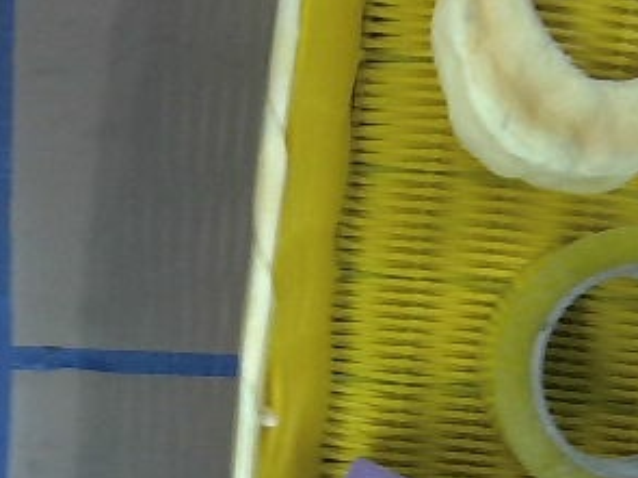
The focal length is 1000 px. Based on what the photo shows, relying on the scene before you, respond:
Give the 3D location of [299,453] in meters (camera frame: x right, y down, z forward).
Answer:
(-0.008, 0.084, 0.391)

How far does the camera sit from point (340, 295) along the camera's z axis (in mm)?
414

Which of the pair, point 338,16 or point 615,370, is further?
point 615,370

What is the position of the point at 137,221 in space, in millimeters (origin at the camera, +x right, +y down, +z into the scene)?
(-75, -7, 411)

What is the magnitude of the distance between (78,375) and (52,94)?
0.380ft

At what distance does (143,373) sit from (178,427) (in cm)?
2.8

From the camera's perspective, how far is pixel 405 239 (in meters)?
0.42

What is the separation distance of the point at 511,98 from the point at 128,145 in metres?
0.15

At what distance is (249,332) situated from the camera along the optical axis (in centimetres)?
34.8

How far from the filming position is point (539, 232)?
423 millimetres

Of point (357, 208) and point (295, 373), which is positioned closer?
point (295, 373)

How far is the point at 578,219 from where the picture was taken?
16.64 inches

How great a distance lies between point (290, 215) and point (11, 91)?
131 millimetres

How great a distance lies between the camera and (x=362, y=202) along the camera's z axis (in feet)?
1.35

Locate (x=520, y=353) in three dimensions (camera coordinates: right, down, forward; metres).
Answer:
(0.074, 0.042, 0.373)

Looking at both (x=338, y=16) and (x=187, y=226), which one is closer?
(x=338, y=16)

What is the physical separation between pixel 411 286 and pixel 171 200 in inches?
4.13

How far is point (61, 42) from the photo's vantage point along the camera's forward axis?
40.2 centimetres

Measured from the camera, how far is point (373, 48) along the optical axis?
408mm

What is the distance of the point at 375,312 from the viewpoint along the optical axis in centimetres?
41.7

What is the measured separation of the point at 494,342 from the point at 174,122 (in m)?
0.15
